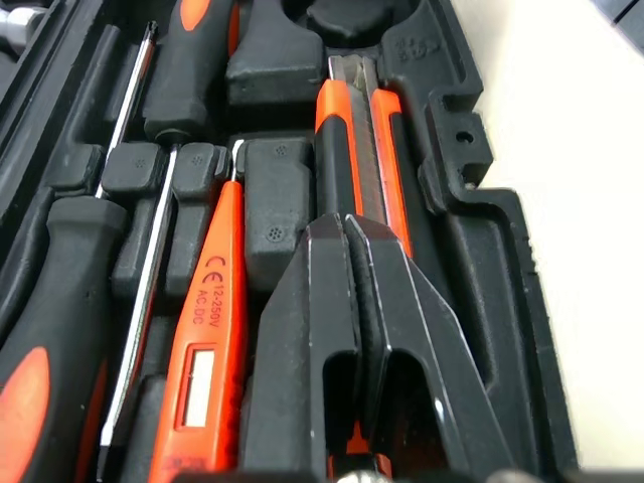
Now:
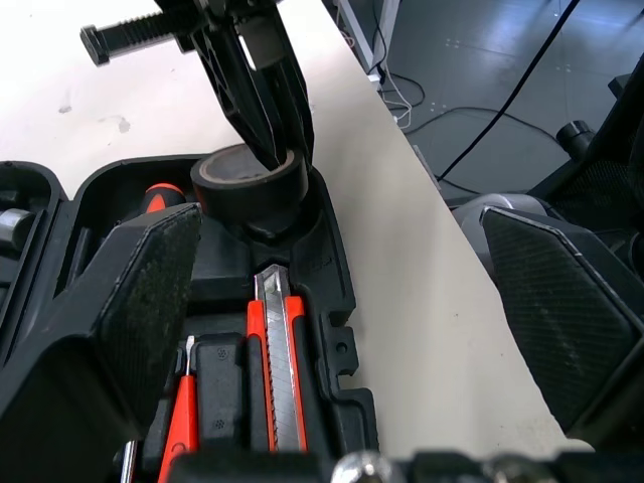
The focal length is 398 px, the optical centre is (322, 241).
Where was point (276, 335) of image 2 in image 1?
[360, 129]
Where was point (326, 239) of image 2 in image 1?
[430, 25]
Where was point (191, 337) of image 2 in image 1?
[241, 140]
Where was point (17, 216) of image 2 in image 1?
[32, 10]
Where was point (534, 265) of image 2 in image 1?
on the gripper
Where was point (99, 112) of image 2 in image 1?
out of view
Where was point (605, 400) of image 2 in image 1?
on the gripper
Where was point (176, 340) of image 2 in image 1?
on the gripper
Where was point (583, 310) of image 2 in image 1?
on the gripper
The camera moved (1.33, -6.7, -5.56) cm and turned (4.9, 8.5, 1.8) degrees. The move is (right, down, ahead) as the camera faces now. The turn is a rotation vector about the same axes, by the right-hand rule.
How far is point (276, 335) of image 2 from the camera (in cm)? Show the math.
Match in image 1: (360, 129)
Lens distortion: small
Corrected for the turn = (360, 129) rotated by (-4.9, -8.5, -1.8) degrees = (298, 165)
Shift in y = 165 - 335 = -170 px
Pixels from centre = 165 - 241 = -76 px
Depth = (focal length · move down - pixels from centre · move ahead) / shift = (398 · (-6.7) - (-76) · (-5.56)) / (-170) = (-2666.6 - 422.56) / (-170) = -3089.16 / (-170) = 18.2 cm
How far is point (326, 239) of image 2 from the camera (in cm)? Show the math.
Match in image 1: (430, 25)
Lens distortion: small
Corrected for the turn = (430, 25) rotated by (-4.9, -8.5, -1.8) degrees = (360, 70)
Shift in y = 70 - 239 = -169 px
Pixels from centre = 70 - 241 = -171 px
Depth = (focal length · move down - pixels from centre · move ahead) / shift = (398 · (-6.7) - (-171) · (-5.56)) / (-169) = (-2666.6 - 950.76) / (-169) = -3617.36 / (-169) = 21.4 cm
